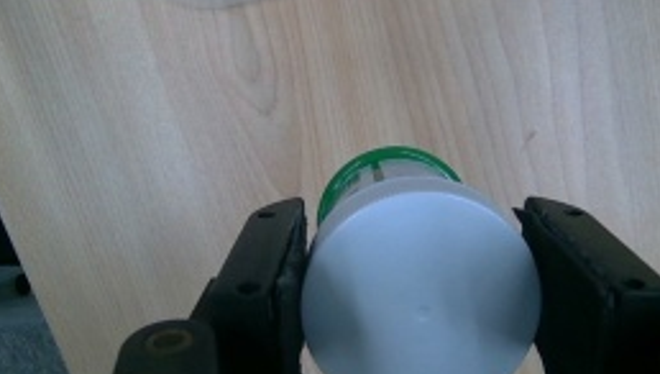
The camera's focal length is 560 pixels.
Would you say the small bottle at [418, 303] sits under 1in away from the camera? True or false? false
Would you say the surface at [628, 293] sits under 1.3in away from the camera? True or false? false
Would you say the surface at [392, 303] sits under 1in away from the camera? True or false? false
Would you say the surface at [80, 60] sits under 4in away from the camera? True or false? false
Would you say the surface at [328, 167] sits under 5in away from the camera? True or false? false
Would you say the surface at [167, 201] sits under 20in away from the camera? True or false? true
